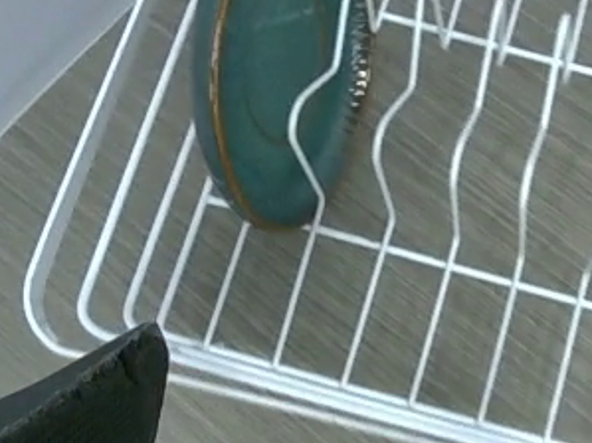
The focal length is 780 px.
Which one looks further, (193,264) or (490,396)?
(193,264)

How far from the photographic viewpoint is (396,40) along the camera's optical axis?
0.385 m

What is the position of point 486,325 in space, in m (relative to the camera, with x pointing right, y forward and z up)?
(0.086, 0.344, -0.047)

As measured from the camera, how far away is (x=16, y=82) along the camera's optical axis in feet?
1.288

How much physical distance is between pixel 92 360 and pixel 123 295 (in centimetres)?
23.5

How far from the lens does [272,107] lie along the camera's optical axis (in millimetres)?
296

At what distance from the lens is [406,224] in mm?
360

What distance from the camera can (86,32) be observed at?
39.8cm

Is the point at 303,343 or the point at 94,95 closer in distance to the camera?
the point at 303,343

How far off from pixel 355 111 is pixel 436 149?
4.2 cm

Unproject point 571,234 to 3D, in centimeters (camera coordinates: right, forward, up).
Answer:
(12.9, 35.2, -0.6)

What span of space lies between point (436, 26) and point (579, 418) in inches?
7.92

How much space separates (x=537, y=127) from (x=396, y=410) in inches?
5.97

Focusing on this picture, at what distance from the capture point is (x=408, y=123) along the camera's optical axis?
37.3 centimetres

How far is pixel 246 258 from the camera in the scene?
0.362 meters

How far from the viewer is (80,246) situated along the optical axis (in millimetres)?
369

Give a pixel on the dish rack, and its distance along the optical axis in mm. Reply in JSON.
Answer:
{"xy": [583, 426], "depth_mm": 328}

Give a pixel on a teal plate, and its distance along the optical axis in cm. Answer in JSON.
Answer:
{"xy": [276, 40], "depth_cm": 28.6}
